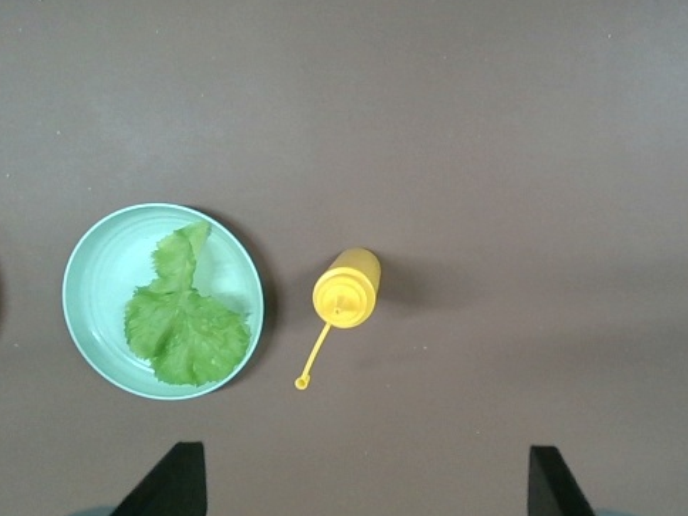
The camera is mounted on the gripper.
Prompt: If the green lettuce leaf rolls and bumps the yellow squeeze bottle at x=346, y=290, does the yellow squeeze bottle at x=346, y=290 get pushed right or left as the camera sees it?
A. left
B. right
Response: B

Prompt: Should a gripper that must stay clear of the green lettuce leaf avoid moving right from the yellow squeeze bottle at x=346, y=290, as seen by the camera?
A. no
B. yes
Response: A

